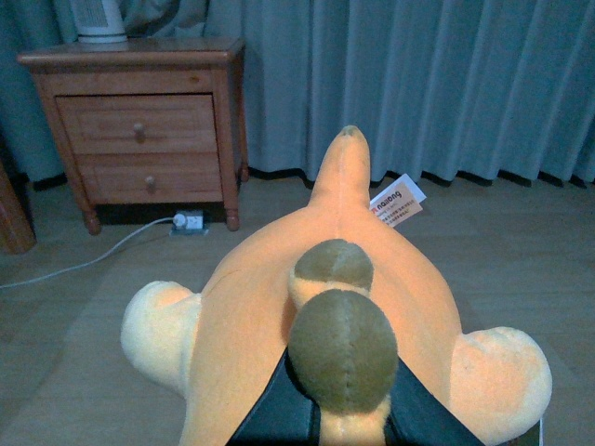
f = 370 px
### When you look at this photo, can you tell me which of the two, the spot at pixel x=328, y=55 or the orange plush toy at x=271, y=317, is positioned farther away from the camera that took it?
The spot at pixel x=328, y=55 is further away.

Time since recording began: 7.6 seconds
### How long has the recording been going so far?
The recording has been going for 7.6 seconds.

### I want to know how far the wood floor at x=530, y=269 is from the camera.
Around 937 millimeters.

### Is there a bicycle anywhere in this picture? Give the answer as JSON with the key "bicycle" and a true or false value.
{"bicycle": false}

### For this image, determine the depth of the spot at pixel x=183, y=308.
Close to 161 millimeters.

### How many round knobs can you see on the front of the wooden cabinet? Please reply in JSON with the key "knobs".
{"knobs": 2}

### Give me the direct distance from the orange plush toy at x=271, y=317 to the wood floor at x=530, y=269.
It's about 1017 millimeters.

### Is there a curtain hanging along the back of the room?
Yes, a blue-grey curtain hangs along the back.

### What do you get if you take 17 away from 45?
It's 28.

